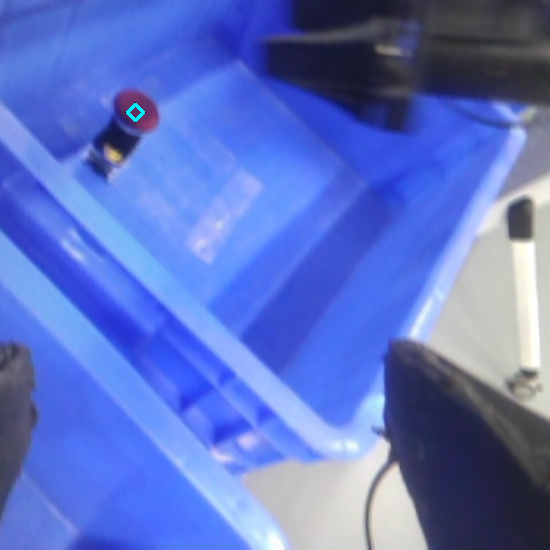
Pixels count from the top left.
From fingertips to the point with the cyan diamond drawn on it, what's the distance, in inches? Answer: Distance from the claw tips to the point with the cyan diamond drawn on it is estimated at 13.8 in.
